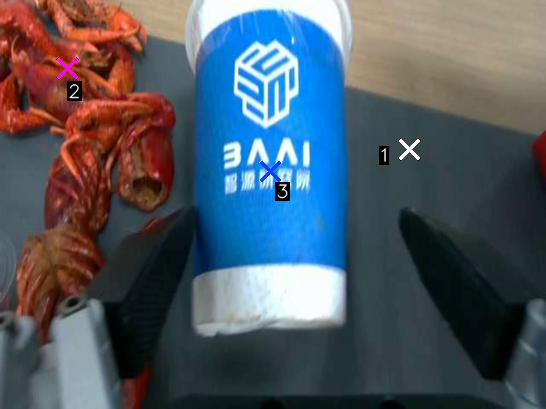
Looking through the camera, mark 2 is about seventeen centimetres away.
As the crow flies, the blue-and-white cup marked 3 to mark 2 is fifteen centimetres.
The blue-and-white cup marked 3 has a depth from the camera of eleven centimetres.
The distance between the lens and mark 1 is twenty-one centimetres.
